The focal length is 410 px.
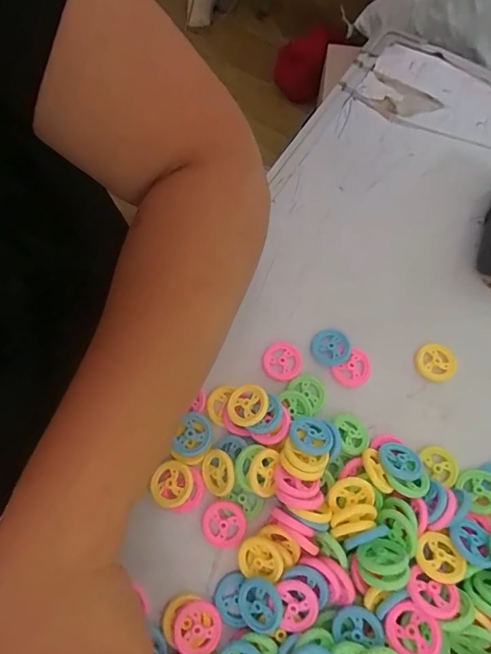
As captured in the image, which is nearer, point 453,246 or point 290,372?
point 290,372

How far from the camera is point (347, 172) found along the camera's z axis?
376 millimetres

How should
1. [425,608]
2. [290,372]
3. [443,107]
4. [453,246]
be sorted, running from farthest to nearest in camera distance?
1. [443,107]
2. [453,246]
3. [290,372]
4. [425,608]

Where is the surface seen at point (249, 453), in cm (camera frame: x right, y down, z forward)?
(0.3, 8.5, 27.9)

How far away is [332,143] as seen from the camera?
0.378 m

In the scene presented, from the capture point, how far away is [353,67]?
1.347ft

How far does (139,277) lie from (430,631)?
261mm

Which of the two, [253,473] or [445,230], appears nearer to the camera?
[253,473]

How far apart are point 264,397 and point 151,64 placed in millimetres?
209

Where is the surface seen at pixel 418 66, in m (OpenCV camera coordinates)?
(0.174, -0.262, 0.418)

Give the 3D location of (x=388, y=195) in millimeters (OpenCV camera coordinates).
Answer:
(131, -120, 379)

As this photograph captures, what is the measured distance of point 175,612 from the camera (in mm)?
260

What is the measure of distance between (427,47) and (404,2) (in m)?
0.320

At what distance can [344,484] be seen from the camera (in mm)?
265

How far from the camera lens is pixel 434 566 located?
25.2 centimetres

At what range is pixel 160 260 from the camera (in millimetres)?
241

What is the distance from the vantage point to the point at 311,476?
0.872ft

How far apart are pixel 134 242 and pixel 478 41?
0.607 metres

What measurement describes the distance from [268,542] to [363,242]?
0.267 m

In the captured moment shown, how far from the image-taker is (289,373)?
31.4 cm

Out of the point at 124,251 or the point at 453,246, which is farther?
the point at 453,246

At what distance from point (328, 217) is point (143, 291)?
8.41 inches

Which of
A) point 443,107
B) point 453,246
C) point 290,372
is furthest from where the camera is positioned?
point 443,107
